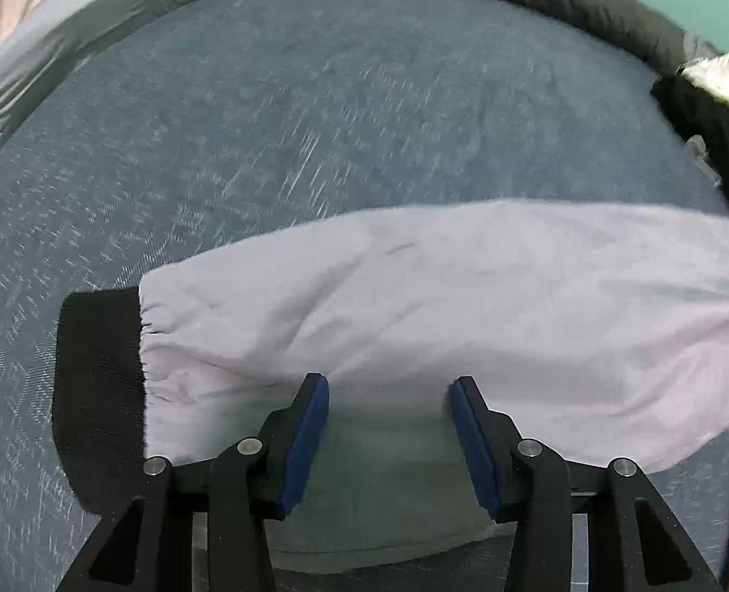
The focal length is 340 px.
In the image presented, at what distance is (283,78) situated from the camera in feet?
0.774

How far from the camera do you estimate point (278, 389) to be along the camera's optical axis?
0.377ft

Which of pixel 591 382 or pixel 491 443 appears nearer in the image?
pixel 491 443

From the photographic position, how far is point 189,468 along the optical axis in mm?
67

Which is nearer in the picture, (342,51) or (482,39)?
(342,51)

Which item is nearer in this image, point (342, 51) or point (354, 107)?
point (354, 107)

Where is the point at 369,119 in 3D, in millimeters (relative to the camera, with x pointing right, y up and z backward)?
(2, 123, -210)

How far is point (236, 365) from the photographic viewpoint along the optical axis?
0.375 ft

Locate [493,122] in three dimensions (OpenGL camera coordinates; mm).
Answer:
(103, 142, -231)

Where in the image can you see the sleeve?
[442, 303]

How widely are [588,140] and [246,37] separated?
1.289 ft

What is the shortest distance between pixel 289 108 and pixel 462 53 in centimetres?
23.0

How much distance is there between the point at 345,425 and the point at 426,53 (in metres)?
0.355

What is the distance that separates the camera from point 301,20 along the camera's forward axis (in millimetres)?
315

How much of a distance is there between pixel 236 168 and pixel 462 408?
6.89 inches

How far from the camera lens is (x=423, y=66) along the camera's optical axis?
264mm

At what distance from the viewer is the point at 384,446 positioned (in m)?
0.110

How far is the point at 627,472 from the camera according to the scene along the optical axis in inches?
2.06
